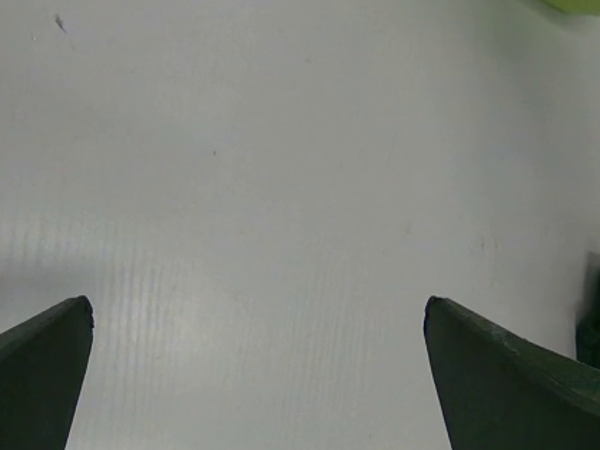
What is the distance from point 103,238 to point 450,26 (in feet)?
0.90

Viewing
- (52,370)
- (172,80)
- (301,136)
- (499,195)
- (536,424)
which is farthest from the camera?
(499,195)

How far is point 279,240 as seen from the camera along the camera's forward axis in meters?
0.29

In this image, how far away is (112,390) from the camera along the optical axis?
0.762 ft

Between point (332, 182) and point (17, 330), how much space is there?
222mm

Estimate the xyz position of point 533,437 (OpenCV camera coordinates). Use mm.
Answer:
(37, 34, 91)

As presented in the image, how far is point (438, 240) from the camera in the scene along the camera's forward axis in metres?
0.37

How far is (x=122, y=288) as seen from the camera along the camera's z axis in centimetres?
23.8

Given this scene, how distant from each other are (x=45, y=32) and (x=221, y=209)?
0.355ft

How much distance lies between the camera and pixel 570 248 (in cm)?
47.2

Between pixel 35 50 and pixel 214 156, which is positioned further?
pixel 214 156

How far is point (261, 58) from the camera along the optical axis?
288mm

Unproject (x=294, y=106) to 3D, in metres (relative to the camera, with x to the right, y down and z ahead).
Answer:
(-0.005, -0.063, 0.300)

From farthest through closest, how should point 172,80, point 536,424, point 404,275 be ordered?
point 404,275 > point 172,80 > point 536,424

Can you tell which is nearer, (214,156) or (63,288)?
(63,288)

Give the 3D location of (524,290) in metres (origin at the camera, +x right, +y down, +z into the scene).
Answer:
(0.165, 0.048, 0.425)

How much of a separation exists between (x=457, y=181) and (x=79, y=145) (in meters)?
0.25

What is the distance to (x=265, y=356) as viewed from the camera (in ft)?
0.92

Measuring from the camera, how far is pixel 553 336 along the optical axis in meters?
0.45

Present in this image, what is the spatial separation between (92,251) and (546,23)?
404 millimetres

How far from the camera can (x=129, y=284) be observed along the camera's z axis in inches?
9.43

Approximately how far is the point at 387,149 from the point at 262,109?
0.09 m
